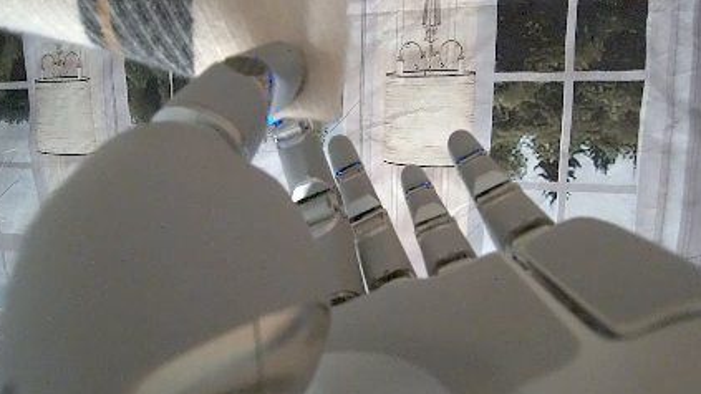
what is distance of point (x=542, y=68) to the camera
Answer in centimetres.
approx. 44.6cm
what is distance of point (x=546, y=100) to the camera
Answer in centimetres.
approx. 44.7cm
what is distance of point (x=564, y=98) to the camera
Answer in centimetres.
approx. 44.3cm
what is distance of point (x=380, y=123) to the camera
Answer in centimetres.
approx. 49.1cm
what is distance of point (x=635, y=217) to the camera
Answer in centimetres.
approx. 43.8cm
